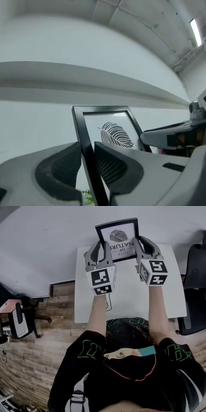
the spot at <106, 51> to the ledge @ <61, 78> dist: 15.0 inches
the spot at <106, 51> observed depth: 21.1 inches
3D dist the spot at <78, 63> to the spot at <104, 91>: 11.9 inches
